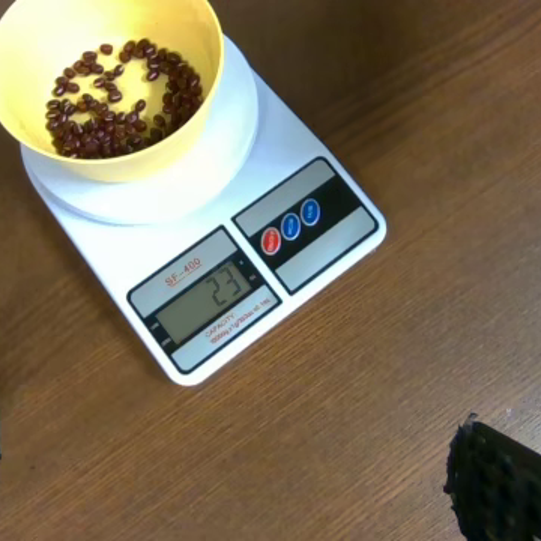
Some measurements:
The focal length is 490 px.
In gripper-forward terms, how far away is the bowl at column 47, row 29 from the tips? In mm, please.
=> 227 mm.
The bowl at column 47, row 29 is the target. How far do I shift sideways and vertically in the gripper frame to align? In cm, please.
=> Left 10.1 cm, up 7.5 cm.
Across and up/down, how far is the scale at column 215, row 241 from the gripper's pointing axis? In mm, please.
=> Left 8 mm, down 34 mm.
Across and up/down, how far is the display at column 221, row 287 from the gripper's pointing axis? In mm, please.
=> Left 5 mm, down 56 mm.
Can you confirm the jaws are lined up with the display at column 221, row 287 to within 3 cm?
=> Nope.
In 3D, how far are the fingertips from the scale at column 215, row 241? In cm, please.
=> 18.9 cm.
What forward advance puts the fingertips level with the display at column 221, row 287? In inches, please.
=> 6.7 in.
